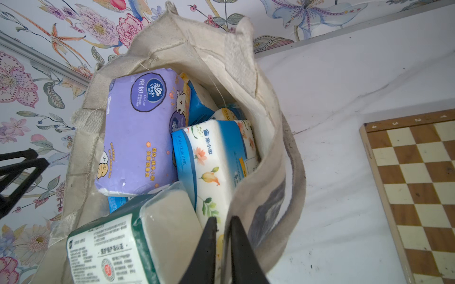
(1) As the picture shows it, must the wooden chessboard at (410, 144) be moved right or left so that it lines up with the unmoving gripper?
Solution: left
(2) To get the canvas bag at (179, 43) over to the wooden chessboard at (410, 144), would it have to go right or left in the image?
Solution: right
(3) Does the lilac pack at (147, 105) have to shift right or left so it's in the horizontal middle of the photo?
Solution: right
